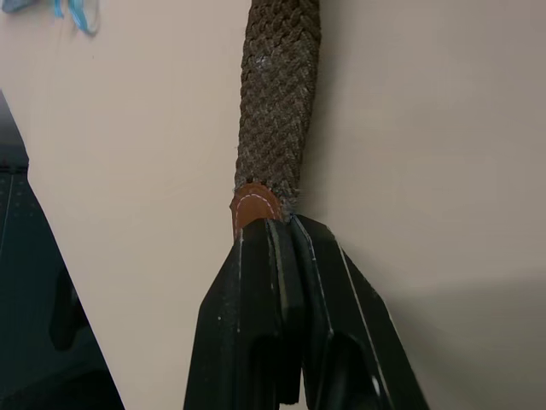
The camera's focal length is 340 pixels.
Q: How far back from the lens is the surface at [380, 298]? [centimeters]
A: 6 cm
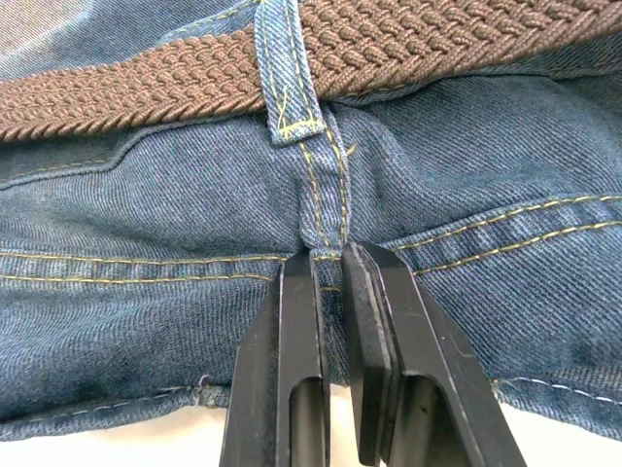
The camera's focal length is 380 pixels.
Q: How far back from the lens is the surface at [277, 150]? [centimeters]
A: 10 cm
